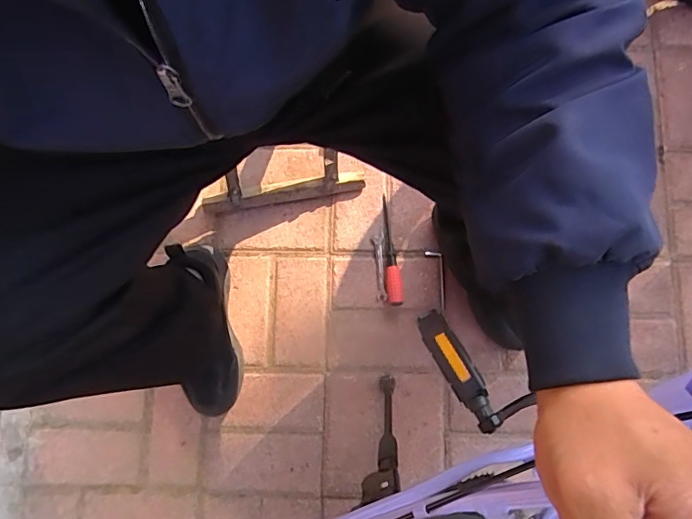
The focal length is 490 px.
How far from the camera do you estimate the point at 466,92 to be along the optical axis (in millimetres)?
289

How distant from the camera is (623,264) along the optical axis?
0.247m

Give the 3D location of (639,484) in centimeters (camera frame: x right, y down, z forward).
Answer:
(12.0, 9.3, 19.0)

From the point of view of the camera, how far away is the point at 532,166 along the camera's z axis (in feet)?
0.820

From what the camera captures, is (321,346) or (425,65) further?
(321,346)

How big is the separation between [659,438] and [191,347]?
22.87 inches

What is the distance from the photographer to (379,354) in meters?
0.821

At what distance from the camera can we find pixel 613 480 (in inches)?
7.63

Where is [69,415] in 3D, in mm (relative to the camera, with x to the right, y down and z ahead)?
(-466, 263, 852)

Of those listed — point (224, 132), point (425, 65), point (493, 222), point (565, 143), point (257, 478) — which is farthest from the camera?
point (257, 478)

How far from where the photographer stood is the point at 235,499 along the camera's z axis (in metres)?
0.813

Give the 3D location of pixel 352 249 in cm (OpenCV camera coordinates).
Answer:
(1.3, -1.8, 85.8)

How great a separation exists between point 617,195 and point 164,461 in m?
0.823

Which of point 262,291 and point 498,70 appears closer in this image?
point 498,70

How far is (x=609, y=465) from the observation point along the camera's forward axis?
19.7cm

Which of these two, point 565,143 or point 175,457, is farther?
point 175,457

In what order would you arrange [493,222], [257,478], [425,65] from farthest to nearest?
[257,478] > [425,65] > [493,222]

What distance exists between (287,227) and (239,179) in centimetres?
11.5

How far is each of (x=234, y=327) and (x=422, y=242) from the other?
358 mm

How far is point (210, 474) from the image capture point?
0.814 m

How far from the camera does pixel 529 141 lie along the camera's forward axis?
10.04 inches

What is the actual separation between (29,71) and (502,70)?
236 mm

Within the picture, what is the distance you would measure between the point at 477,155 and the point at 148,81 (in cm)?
18.3
